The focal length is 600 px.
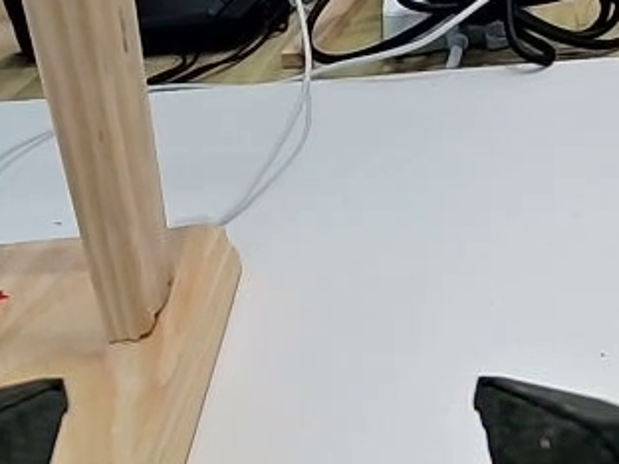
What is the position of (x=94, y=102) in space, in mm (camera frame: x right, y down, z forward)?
(-63, -37, 185)

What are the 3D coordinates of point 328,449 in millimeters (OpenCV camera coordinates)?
(7, 73, 195)

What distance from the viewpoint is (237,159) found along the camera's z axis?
0.351 meters

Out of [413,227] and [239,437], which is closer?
[239,437]

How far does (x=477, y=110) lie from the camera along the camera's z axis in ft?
1.106

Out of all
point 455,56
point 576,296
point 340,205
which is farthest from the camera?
point 455,56

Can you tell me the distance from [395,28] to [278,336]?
24.5 cm

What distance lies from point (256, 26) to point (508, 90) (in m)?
0.233

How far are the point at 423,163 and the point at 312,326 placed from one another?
0.366 feet

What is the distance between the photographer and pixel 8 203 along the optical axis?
1.209ft

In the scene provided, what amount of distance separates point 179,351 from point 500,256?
0.133 metres

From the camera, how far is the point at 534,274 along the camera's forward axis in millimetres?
240

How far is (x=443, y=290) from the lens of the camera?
0.795ft

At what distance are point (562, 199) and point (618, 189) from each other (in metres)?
0.021

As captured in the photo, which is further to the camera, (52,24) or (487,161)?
(487,161)

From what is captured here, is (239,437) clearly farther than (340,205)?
No

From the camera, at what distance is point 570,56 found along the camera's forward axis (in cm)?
36.6

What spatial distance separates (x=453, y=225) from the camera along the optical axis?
10.70 inches

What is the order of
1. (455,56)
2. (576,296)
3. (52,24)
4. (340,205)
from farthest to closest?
(455,56) > (340,205) > (576,296) > (52,24)

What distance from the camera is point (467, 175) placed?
11.66 inches

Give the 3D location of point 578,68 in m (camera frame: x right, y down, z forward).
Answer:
(0.137, -0.081, 0.345)

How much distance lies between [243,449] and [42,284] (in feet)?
0.407

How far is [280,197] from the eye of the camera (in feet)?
1.034
